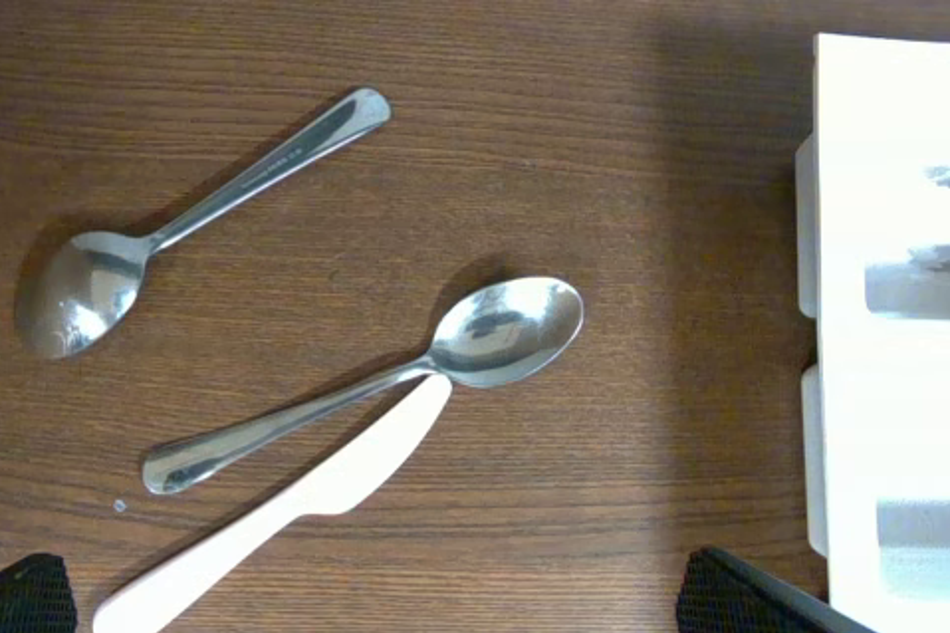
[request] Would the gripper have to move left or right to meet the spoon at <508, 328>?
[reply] Right, that's it.
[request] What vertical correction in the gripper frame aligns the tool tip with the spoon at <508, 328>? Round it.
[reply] The up/down offset of the spoon at <508, 328> from the tool axis, in the tool frame, is 4 cm down.
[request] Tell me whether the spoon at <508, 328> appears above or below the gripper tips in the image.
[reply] The spoon at <508, 328> appears above the gripper tips in the image.
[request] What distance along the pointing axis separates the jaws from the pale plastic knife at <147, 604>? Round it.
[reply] About 12 cm.
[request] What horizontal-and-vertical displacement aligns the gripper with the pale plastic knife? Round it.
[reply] Needs 10 cm left and 13 cm down to point at the pale plastic knife.
